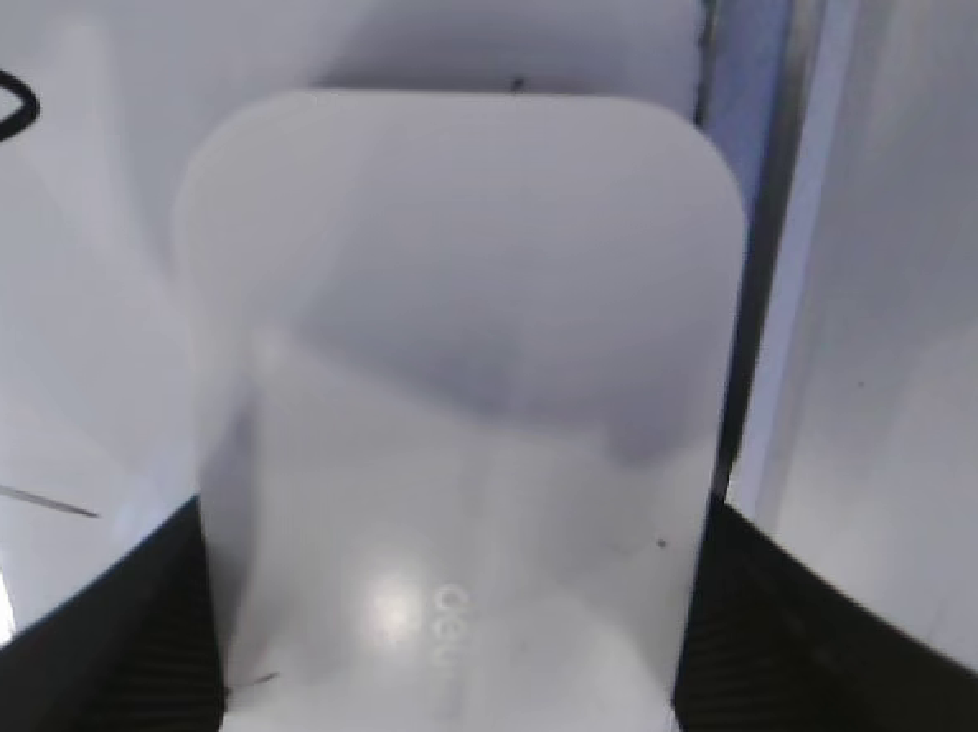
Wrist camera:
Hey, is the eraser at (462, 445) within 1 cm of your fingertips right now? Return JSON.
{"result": false}
